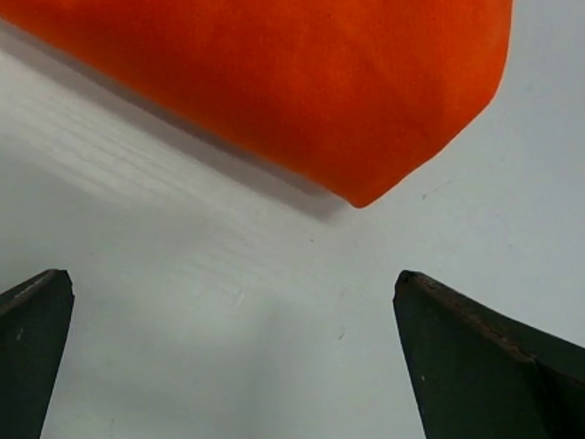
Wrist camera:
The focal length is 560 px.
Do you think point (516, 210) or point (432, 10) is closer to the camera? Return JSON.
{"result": "point (432, 10)"}
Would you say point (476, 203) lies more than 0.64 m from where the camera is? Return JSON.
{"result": false}
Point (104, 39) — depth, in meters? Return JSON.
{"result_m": 0.124}
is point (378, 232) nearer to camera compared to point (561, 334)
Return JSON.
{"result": true}
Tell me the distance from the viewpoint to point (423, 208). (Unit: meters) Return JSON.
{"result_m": 0.244}
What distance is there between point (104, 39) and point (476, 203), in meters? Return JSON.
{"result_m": 0.195}
